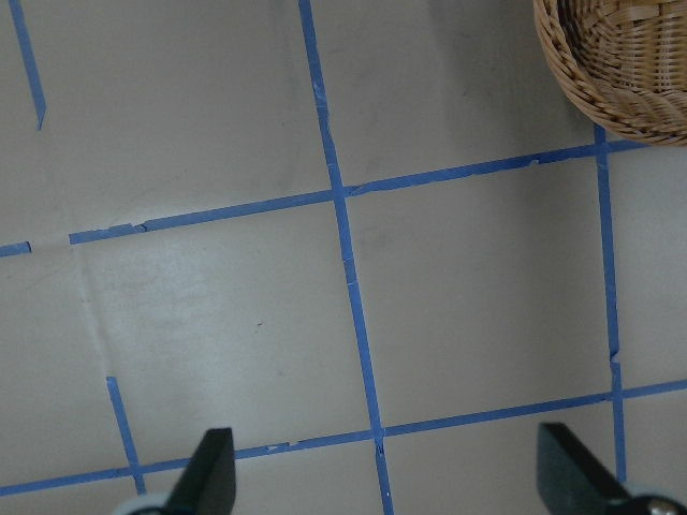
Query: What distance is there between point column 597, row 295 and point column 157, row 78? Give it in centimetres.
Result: 44.3 centimetres
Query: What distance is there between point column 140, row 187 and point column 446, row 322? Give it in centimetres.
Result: 30.7 centimetres
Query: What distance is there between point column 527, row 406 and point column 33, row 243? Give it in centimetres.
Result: 49.3 centimetres
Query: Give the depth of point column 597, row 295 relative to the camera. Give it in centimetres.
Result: 46.9 centimetres
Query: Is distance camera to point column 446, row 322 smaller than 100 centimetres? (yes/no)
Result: Yes
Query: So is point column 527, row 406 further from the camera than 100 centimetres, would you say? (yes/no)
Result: No
